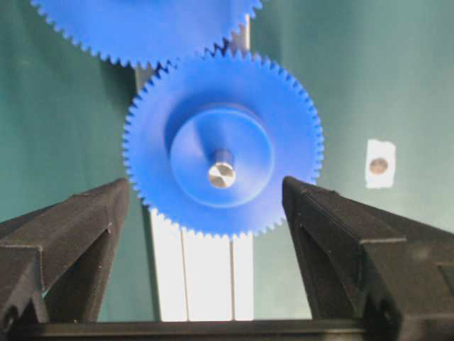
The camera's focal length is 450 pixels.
width of the small gear at 224,124 in inches? 4.0
